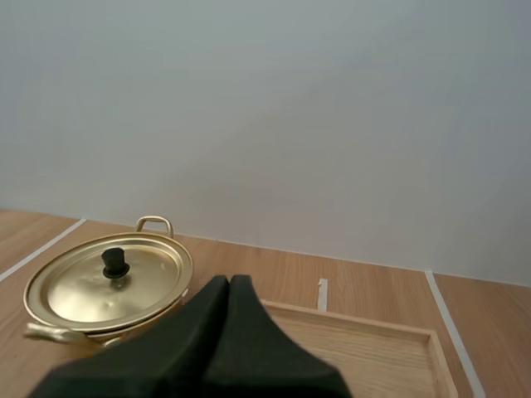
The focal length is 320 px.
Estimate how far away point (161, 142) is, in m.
0.497
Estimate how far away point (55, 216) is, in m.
0.607
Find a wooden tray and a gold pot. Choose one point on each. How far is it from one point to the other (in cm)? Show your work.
Wooden tray: pixel (384, 360), depth ≈ 35.2 cm
Gold pot: pixel (105, 289), depth ≈ 33.3 cm
Difference in the image plane ≈ 30.9 cm
Depth difference = 35.2 − 33.3 = 1.9 cm
Distance = √(difference in the image plane² + depth difference²) = √(30.9² + 1.9²) = 31.0 cm
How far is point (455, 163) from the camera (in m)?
0.428
